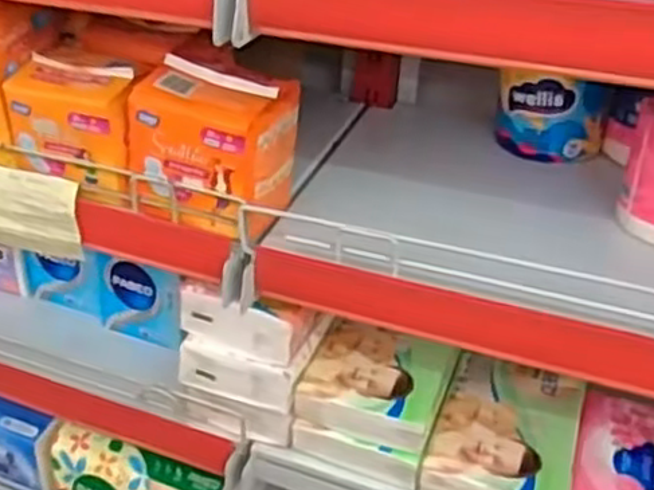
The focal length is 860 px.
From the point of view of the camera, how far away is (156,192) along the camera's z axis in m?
0.633

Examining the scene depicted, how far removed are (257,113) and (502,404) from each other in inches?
13.25

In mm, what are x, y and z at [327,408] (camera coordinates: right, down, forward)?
(-2, 130, 693)

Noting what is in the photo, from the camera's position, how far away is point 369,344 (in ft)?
2.435

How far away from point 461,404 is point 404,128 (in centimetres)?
29.8

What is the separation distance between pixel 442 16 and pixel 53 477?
1.975 feet

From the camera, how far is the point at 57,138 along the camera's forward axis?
2.087ft

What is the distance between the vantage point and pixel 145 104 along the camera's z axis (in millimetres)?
602

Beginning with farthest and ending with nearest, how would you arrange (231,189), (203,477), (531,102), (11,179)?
(203,477) > (531,102) > (11,179) > (231,189)

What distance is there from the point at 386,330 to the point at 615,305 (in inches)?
9.34

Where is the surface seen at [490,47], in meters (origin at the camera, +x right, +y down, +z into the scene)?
(0.148, -0.182, 0.804)

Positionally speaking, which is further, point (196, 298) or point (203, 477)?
point (203, 477)

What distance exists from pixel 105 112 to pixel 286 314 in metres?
0.208

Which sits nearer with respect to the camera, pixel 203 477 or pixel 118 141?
pixel 118 141

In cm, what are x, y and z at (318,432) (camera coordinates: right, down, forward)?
(-0.9, 15.4, 71.6)

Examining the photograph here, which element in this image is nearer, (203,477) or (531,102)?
(531,102)

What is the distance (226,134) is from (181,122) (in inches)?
1.45

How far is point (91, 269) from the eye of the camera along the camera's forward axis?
83.4 centimetres

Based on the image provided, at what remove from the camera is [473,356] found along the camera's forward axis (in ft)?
2.598

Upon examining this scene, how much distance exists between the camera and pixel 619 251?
785 mm

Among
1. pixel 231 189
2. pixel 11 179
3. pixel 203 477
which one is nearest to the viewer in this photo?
pixel 231 189

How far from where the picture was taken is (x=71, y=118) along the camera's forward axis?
624mm

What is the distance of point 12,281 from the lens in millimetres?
889
